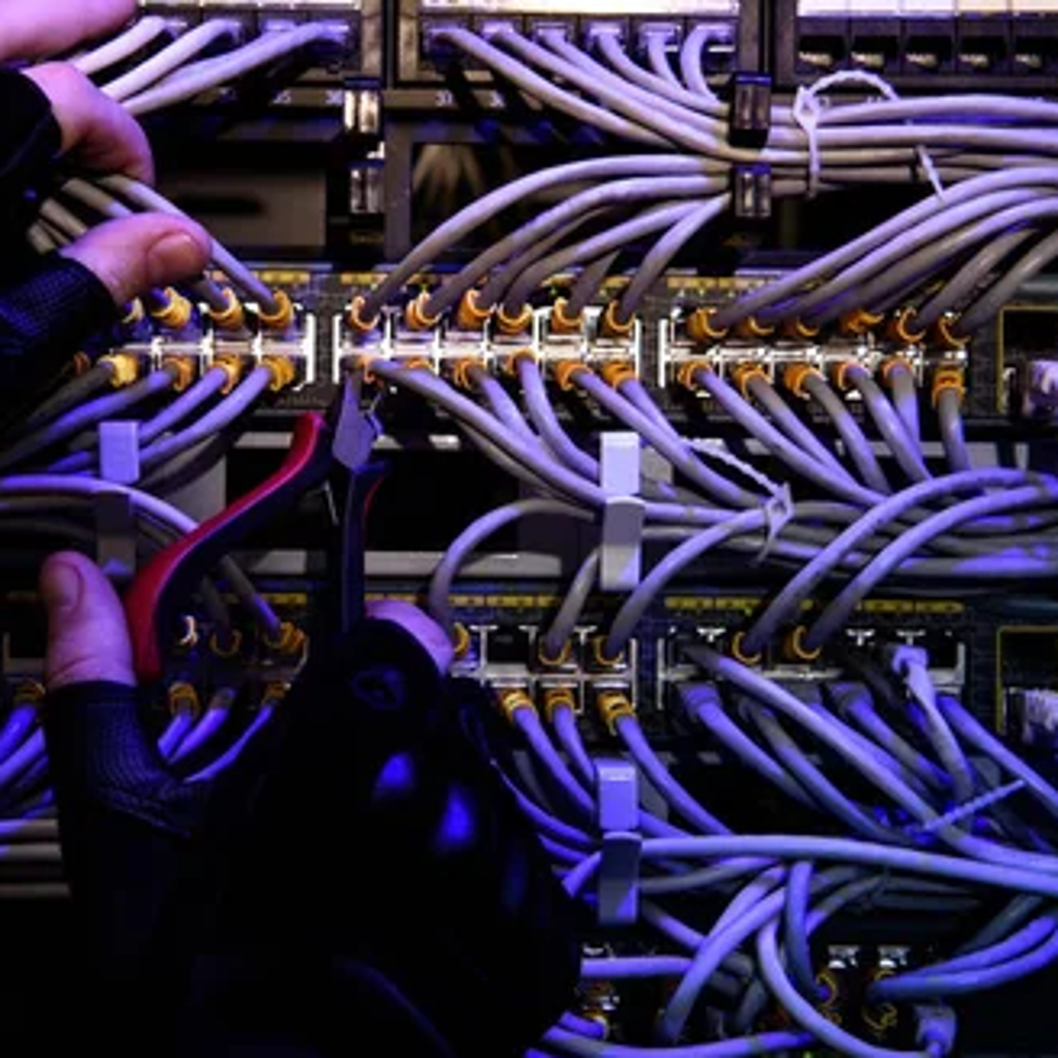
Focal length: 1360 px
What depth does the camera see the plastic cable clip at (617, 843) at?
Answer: 37.8 centimetres
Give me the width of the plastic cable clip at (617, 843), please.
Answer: 1.3 centimetres
